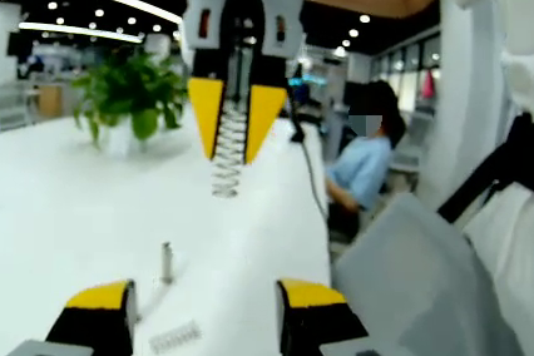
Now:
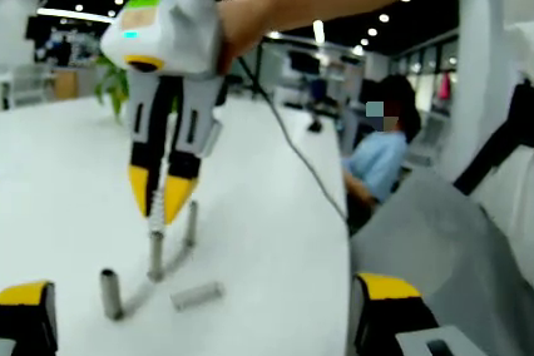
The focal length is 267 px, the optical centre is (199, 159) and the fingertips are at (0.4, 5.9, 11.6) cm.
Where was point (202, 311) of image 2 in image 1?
[179, 353]
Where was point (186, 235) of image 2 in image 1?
[163, 272]
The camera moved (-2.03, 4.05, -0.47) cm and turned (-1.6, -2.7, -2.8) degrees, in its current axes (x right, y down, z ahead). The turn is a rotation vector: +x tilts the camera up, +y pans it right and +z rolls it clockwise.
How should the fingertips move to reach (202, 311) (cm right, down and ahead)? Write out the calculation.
Match in image 1: (179, 353)
Lens distortion: too large to triangulate
Depth: about 22.3 cm
Right of the camera: about 0.2 cm
Down from the camera: about 14.3 cm
From the fingertips = (right, down, depth) - fingertips = (0.2, 14.3, 22.3) - (0.4, 5.9, 11.6) = (-0.2, 8.4, 10.7) cm
Between the fingers? no
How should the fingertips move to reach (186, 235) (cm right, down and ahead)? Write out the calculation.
Match in image 1: (163, 272)
Lens distortion: too large to triangulate
Depth: about 31.9 cm
Right of the camera: about -1.7 cm
Down from the camera: about 9.3 cm
From the fingertips = (right, down, depth) - fingertips = (-1.7, 9.3, 31.9) - (0.4, 5.9, 11.6) = (-2.1, 3.4, 20.3) cm
Between the fingers? no
